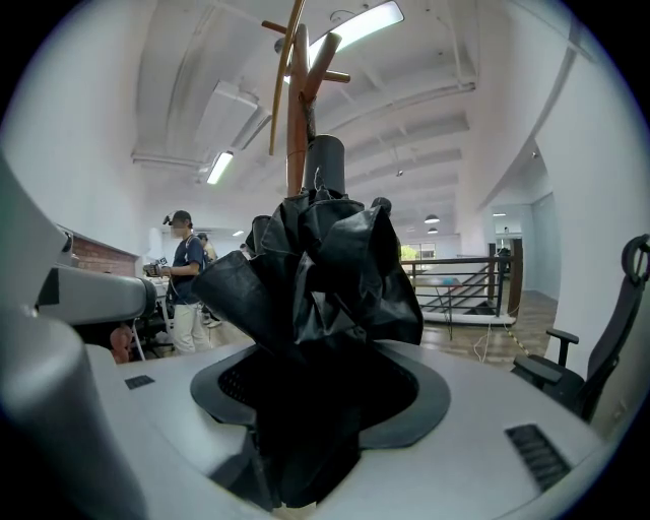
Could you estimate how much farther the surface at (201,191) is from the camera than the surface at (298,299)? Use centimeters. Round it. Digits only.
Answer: 297
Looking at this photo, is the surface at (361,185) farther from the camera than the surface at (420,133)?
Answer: yes
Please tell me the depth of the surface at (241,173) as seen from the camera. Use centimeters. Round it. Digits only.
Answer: 310
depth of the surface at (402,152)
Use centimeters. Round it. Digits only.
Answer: 276
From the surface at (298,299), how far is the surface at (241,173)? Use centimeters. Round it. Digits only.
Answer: 415
